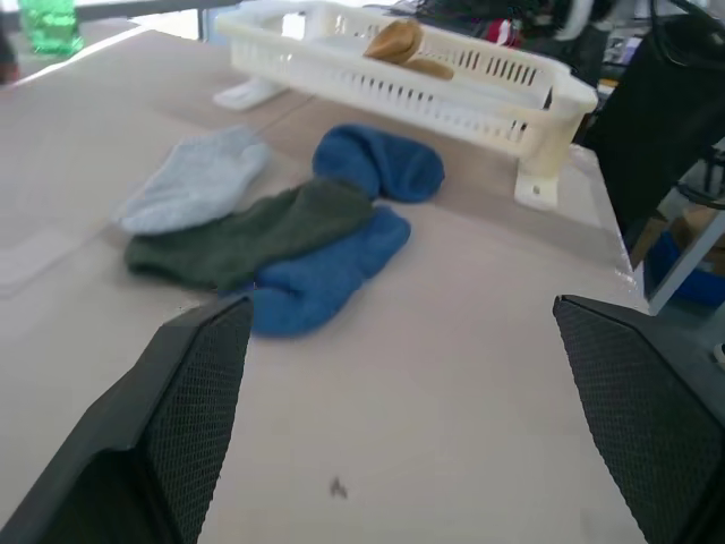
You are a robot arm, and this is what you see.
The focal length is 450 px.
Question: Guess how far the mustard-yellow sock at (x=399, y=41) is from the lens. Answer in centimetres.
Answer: About 45.1 centimetres.

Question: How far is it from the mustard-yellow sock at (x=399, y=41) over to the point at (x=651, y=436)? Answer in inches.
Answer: About 18.2 inches.

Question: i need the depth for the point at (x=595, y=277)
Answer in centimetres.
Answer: About 36.3 centimetres.

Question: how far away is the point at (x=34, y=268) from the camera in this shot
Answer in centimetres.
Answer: About 26.2 centimetres.

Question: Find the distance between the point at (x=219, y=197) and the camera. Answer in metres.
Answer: About 0.322 metres.

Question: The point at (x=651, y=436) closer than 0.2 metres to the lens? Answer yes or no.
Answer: Yes.

